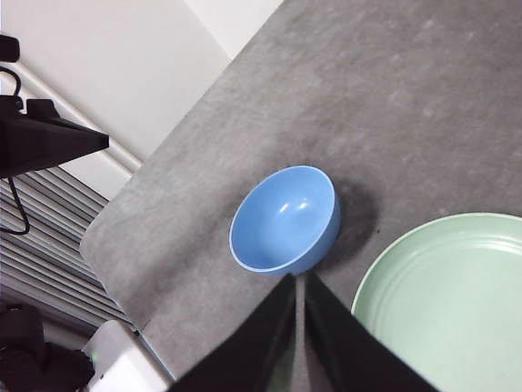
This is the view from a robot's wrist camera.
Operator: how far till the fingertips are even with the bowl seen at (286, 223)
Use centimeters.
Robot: ~35.0 centimeters
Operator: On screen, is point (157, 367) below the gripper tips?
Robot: yes
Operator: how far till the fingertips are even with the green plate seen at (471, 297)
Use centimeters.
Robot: ~18.3 centimeters
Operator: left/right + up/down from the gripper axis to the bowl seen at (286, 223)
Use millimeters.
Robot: 15 millimeters left and 151 millimeters down
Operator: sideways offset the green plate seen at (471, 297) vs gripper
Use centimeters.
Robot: 14.4 centimeters right
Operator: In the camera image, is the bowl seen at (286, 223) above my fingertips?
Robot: yes
